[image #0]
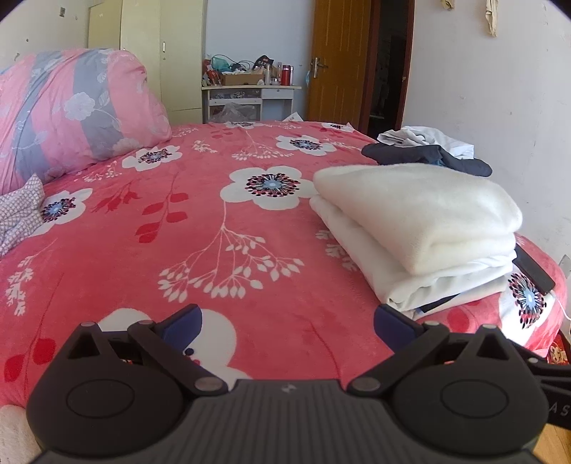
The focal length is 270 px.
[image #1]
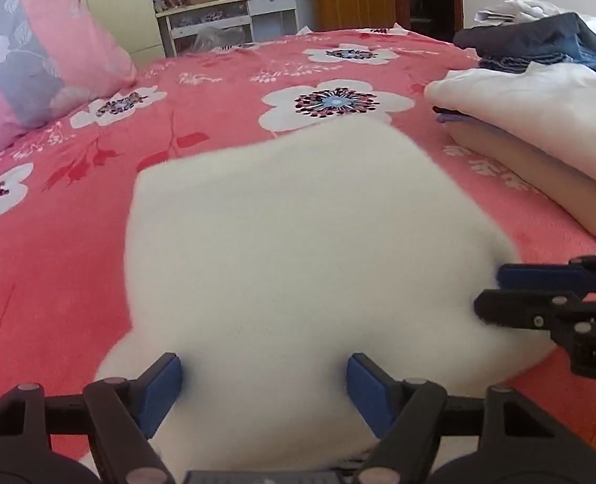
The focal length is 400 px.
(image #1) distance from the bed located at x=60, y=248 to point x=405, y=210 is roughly 32.3 centimeters
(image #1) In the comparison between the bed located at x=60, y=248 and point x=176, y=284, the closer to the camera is point x=176, y=284.
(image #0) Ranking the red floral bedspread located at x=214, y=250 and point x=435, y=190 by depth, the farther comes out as the red floral bedspread located at x=214, y=250.
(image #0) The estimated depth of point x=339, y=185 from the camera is 38.5 centimeters.
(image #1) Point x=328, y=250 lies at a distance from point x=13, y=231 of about 40.9 centimeters.
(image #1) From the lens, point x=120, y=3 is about 172.1 centimeters away.
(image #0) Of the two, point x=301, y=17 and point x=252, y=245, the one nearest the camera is point x=252, y=245.
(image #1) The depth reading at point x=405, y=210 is 22.9 centimeters.
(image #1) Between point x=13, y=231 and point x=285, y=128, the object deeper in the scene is point x=285, y=128.
